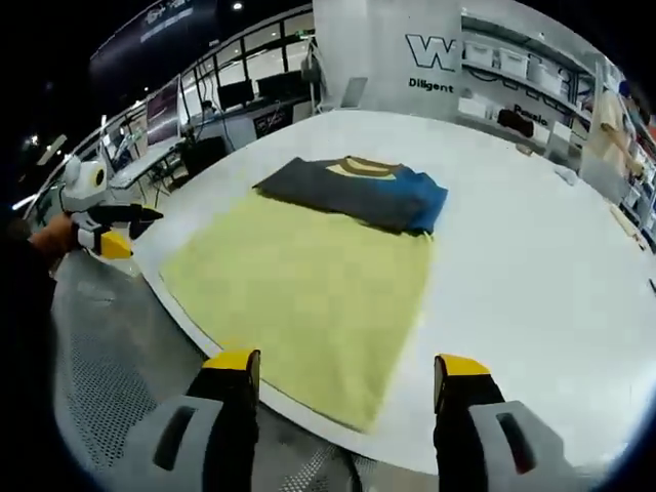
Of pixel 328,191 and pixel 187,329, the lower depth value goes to pixel 187,329.
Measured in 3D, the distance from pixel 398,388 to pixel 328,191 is 31 cm.
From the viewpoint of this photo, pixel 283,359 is 18 cm away.
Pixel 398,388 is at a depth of 16 cm.
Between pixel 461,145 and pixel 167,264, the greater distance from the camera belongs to pixel 461,145.
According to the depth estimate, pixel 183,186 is 50 cm from the camera.
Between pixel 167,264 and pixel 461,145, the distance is 84 cm.
